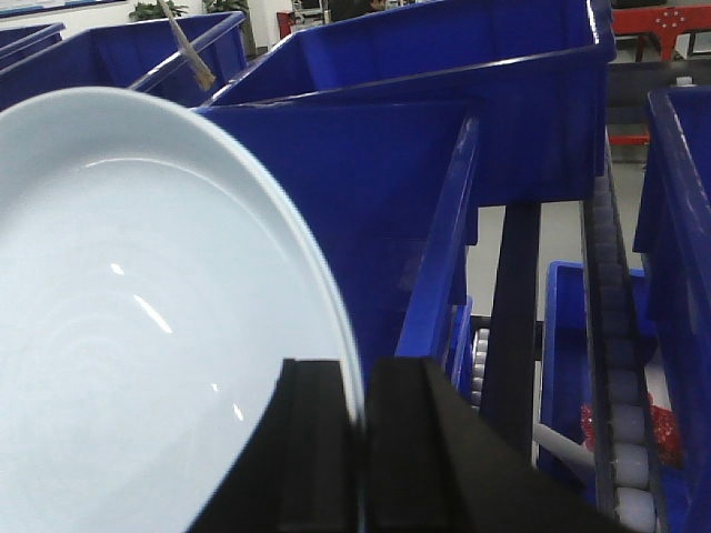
- nearer of the pale bluish-white plate located at (x=123, y=334) and the roller track located at (x=617, y=368): The pale bluish-white plate.
- camera-to-spot at pixel (x=68, y=340) distance: 0.168 meters.
- measured depth of the spot at pixel (x=228, y=221): 0.154 meters.
- deeper object, the spot at pixel (x=488, y=375) vs the spot at pixel (x=439, y=414): The spot at pixel (x=488, y=375).
- depth reading for the spot at pixel (x=171, y=156): 0.154 meters.
- viewer distance to the spot at pixel (x=518, y=405): 0.433 meters.
